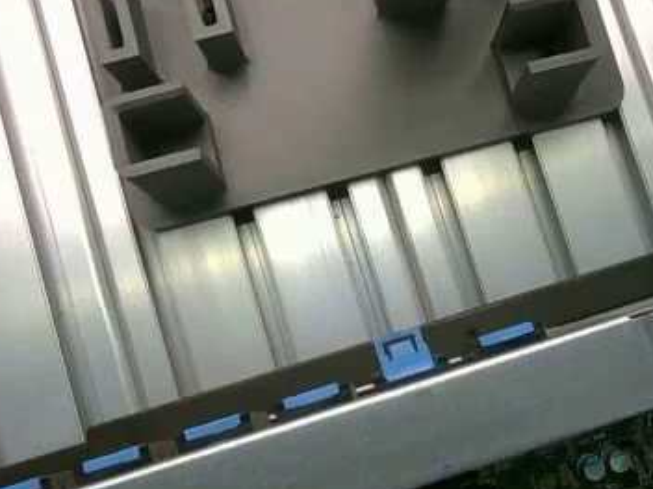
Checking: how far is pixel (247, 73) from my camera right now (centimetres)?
roughly 31.3 cm

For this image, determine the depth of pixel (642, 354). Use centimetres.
roughly 12.0 cm

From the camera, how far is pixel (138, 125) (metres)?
roughly 0.285 m

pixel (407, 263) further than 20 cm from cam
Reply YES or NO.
YES

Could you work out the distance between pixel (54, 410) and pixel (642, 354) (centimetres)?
roughly 24.4 cm

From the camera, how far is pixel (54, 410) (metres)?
roughly 0.297 m

